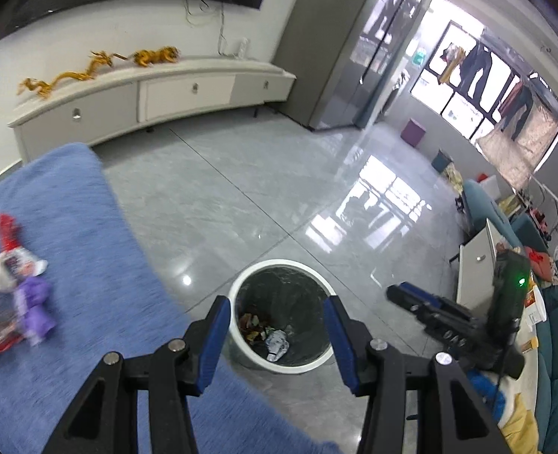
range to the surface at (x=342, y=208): 120.6 cm
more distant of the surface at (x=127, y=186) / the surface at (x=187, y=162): the surface at (x=187, y=162)
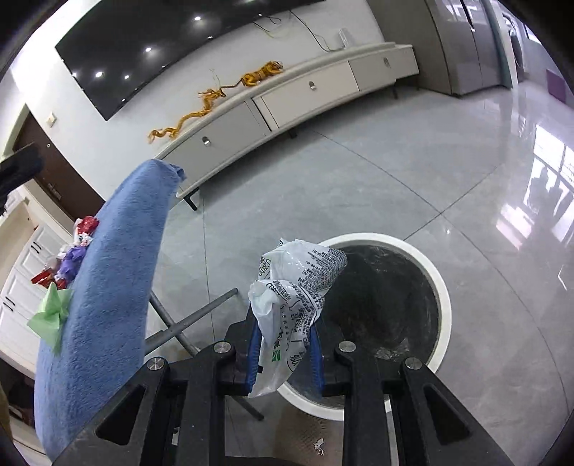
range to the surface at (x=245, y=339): 8.2 cm
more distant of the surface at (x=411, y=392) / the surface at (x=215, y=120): the surface at (x=215, y=120)
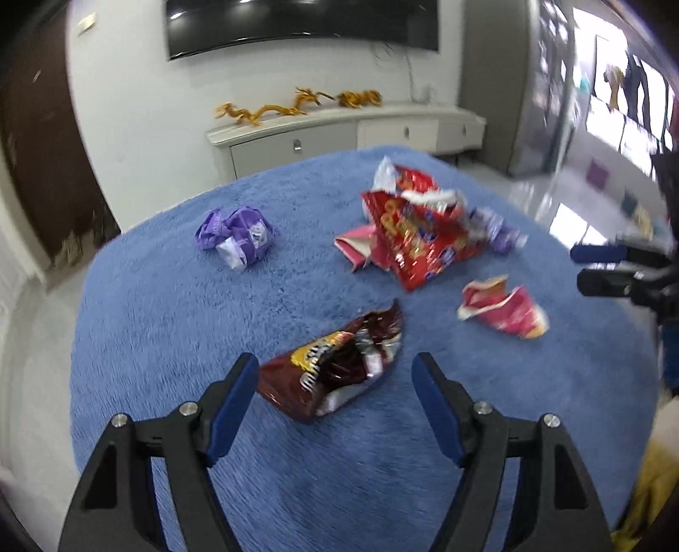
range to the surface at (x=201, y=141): 97.6 cm
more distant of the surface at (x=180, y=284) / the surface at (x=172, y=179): the surface at (x=172, y=179)
